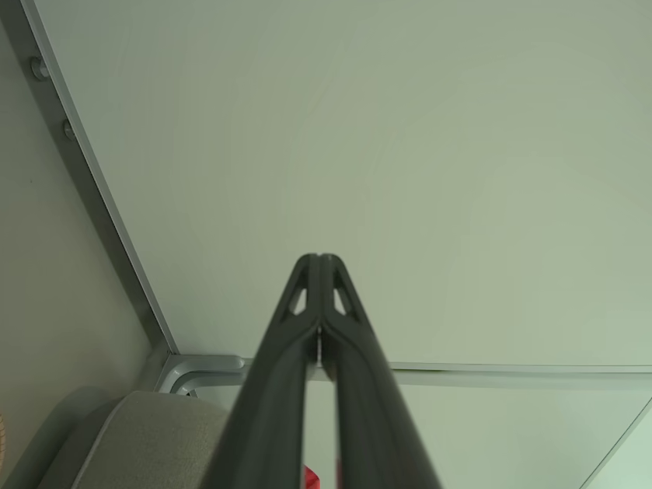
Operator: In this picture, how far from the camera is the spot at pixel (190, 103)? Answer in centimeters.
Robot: 55.8 centimeters.
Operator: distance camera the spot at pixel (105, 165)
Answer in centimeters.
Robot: 62.6 centimeters.
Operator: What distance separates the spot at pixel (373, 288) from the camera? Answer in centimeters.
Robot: 75.4 centimeters.
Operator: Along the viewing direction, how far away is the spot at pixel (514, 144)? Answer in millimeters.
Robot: 557 millimeters.
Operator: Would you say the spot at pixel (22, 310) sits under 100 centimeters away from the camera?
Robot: Yes.
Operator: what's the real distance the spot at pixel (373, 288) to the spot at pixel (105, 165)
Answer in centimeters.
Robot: 53.7 centimeters.
